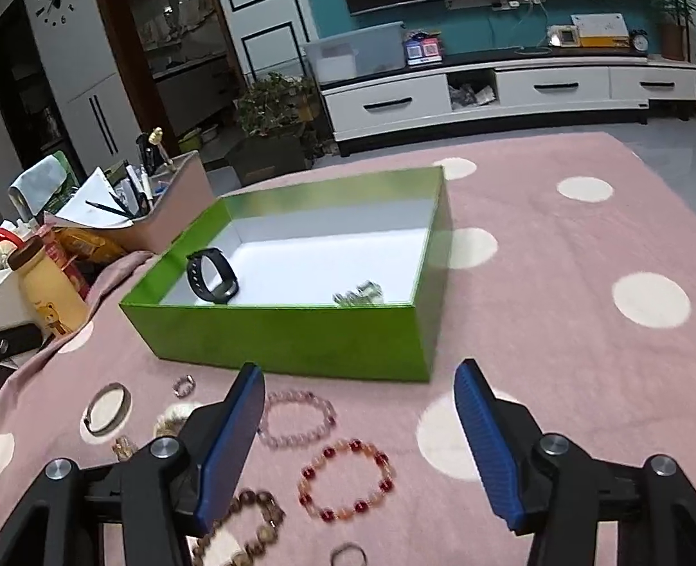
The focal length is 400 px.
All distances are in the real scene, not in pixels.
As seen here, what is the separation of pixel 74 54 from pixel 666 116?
397.7 centimetres

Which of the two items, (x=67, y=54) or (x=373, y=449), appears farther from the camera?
(x=67, y=54)

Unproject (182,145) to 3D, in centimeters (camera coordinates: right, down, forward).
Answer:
(-141.4, -115.1, 300.3)

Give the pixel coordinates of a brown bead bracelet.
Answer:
(238, 536)

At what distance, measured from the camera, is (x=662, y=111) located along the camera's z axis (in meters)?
1.539

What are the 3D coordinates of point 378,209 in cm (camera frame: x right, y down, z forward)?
(3.2, -7.9, 42.3)

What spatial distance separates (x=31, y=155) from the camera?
2886mm

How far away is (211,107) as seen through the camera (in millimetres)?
3445

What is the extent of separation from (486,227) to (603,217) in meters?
0.134

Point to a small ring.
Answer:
(349, 561)

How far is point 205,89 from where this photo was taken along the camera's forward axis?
10.867 ft

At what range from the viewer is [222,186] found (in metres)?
2.257

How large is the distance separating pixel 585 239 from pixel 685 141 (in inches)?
71.93

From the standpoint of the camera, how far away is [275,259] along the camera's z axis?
0.457m

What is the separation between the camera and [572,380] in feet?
0.759

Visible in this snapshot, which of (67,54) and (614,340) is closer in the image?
(614,340)

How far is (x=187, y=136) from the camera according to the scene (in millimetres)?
3075

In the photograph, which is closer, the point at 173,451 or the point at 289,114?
the point at 173,451

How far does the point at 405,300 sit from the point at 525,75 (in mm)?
1738
